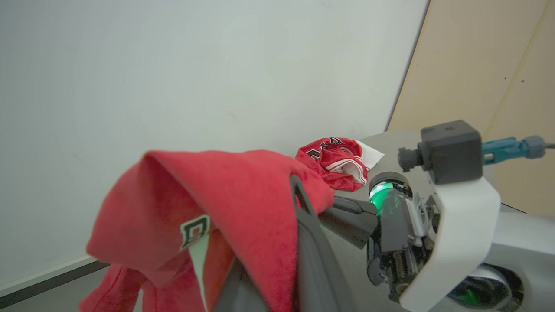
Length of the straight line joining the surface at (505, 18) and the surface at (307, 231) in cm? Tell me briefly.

Around 173.2 cm.

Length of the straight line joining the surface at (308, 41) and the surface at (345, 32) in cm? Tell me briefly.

Around 24.6 cm.

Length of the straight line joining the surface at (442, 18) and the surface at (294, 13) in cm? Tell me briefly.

Around 112.3 cm.

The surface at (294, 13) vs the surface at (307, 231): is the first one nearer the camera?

no

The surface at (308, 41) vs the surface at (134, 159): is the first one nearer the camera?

no

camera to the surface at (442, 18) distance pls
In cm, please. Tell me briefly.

122.0 cm or so.

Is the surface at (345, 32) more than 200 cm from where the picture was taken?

no

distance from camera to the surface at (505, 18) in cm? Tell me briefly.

102.7 cm or so.

